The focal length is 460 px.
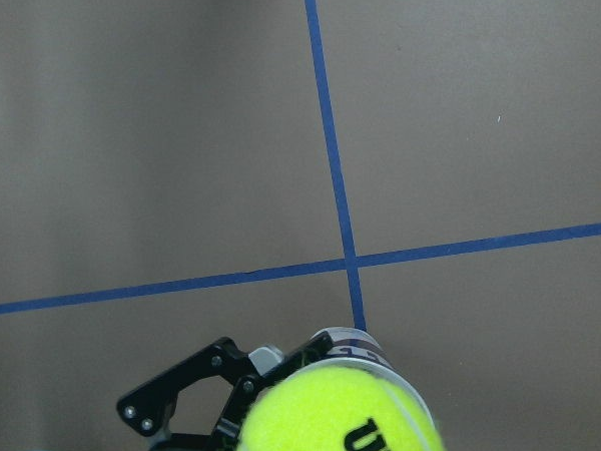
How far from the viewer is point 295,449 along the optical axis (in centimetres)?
12.6

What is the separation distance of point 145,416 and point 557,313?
13.03 inches

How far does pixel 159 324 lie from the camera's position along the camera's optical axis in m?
0.45

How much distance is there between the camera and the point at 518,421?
384 mm

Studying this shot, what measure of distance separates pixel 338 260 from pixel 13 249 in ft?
1.11

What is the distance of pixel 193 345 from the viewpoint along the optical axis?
43.8 cm

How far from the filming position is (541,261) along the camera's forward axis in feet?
1.27

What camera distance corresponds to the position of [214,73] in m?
0.45

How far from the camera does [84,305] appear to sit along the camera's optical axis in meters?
0.46

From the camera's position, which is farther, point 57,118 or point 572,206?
point 57,118

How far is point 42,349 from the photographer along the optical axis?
0.47 metres

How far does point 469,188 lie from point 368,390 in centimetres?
30.6

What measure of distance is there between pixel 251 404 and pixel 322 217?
0.23 m

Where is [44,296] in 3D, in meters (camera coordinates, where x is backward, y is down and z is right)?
(-0.470, 0.072, -0.261)

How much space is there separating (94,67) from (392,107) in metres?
0.31

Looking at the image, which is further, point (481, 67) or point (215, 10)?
point (215, 10)

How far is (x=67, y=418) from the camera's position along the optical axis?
456 mm

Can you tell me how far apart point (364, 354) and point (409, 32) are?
329mm

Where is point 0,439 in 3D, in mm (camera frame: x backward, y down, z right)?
(-468, 219, -308)

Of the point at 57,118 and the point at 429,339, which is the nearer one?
the point at 429,339

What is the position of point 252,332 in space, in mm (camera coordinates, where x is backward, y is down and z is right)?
(-428, 99, -44)
